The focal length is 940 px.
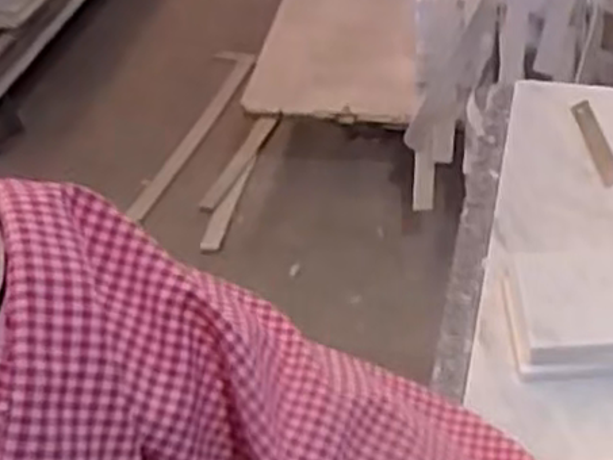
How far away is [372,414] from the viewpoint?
12.48 inches

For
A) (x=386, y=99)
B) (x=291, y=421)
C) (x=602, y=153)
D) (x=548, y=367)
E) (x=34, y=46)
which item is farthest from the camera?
(x=34, y=46)

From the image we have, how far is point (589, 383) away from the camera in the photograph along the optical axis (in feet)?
1.808

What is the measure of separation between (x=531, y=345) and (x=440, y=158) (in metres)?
1.158

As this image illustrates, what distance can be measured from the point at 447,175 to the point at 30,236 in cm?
152.5

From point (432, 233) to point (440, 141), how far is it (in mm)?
221

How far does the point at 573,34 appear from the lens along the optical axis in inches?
63.39

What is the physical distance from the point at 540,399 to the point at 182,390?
311 millimetres

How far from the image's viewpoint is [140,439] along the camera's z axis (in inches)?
11.09

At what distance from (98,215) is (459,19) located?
4.932ft

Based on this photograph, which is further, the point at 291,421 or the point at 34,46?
the point at 34,46

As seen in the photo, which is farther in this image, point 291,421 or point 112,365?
point 291,421

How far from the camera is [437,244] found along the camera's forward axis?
1.826 m

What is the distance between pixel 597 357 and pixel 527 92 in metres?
0.292

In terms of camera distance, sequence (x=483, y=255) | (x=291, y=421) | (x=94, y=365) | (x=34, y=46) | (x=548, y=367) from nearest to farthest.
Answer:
(x=94, y=365), (x=291, y=421), (x=548, y=367), (x=483, y=255), (x=34, y=46)

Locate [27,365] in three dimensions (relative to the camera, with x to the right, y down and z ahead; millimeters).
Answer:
(-71, 35, 255)

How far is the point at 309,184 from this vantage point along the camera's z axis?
6.479 ft

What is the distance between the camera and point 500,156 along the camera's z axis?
2.363 ft

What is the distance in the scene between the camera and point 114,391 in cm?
27.4

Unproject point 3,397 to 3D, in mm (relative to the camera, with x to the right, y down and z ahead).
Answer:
(-77, 43, 255)

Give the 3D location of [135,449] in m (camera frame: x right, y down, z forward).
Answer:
(-0.048, 0.063, 0.281)

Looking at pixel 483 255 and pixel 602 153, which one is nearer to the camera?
pixel 483 255

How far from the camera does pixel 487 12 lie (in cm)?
167.5
